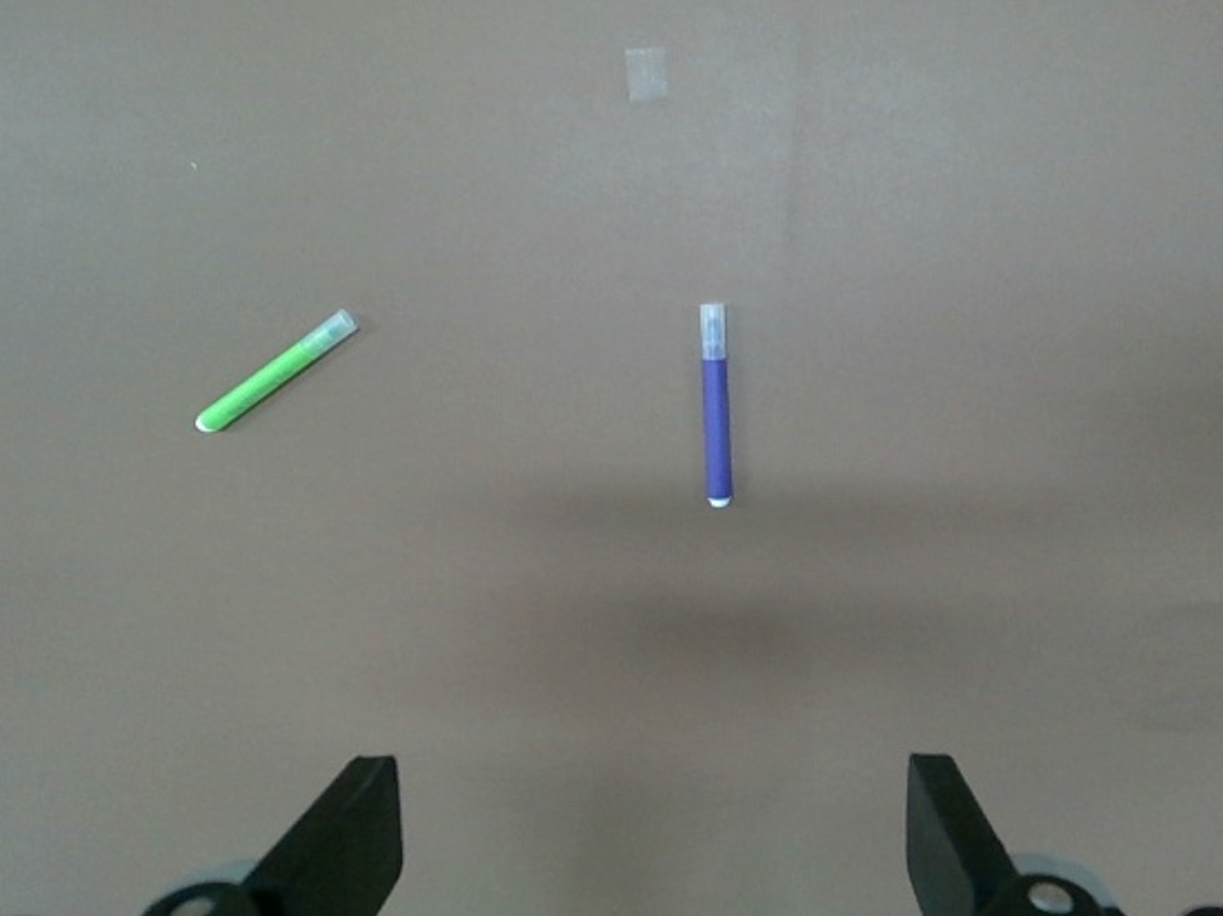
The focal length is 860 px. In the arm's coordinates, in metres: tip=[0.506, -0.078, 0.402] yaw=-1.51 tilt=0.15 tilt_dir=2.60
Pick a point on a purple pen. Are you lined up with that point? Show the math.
Purple pen: pixel (714, 403)
Where the gripper would land: (746, 413)
Gap right in the picture ~ -0.021 m
Gap up in the picture ~ 0.007 m
Picture right, in the arm's axes = (cos(yaw), sin(yaw)) = (cos(-1.51), sin(-1.51)) = (0.061, -0.998)
Picture up, in the arm's axes = (-sin(yaw), cos(yaw)) = (0.998, 0.061)
Move = gap right * picture right + gap up * picture up = -0.021 * (0.061, -0.998) + 0.007 * (0.998, 0.061) = (0.006, 0.021) m
Goal = tip + move = (0.506, -0.078) + (0.006, 0.021) = (0.512, -0.057) m
Length of the move = sqrt(0.006**2 + 0.021**2) = 0.022 m
Lined up (within 0.02 m)? 0.022 >= 0.02, so no
